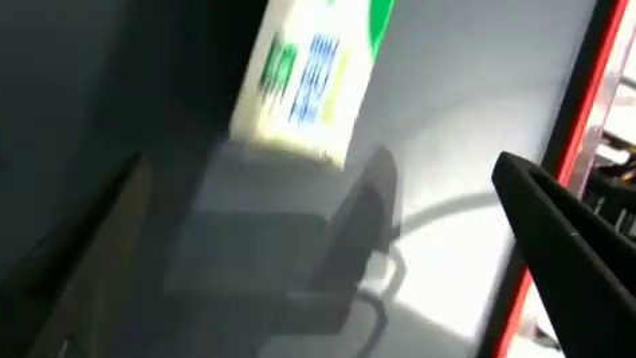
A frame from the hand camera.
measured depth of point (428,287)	192 millimeters.
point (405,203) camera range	191 millimeters.
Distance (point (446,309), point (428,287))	12 millimeters.
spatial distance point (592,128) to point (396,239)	100 millimeters.
